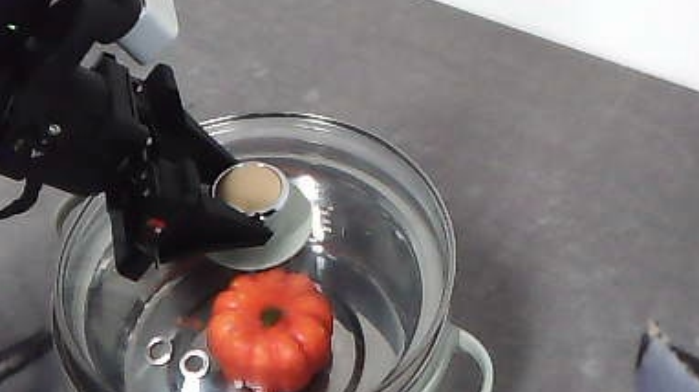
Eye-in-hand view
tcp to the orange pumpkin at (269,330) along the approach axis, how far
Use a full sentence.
The forward distance from the fingertips along the tool axis to the orange pumpkin at (269,330) is 13.0in.
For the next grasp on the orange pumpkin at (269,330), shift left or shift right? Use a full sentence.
With the gripper as reference, the orange pumpkin at (269,330) sits to the left.
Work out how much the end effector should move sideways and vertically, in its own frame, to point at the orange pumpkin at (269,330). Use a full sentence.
To line the gripper up with the orange pumpkin at (269,330) in its own frame, it should move 2.0in left and 7.5in down.
